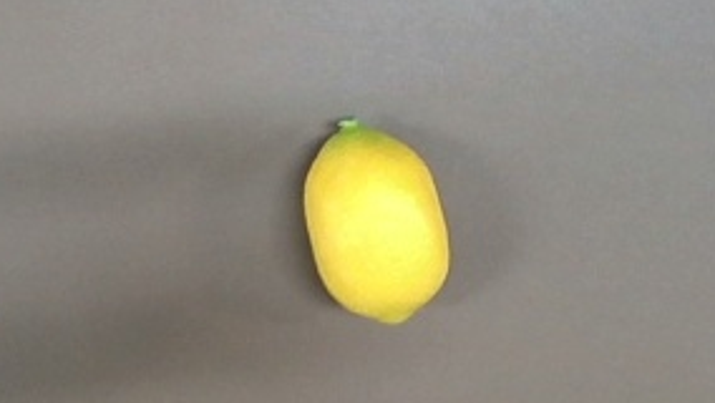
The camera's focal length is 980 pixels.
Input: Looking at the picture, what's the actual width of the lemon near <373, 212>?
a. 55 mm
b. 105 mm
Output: a
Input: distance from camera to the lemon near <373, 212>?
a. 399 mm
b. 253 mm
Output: a
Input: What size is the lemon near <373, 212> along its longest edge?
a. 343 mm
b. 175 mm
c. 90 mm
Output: c
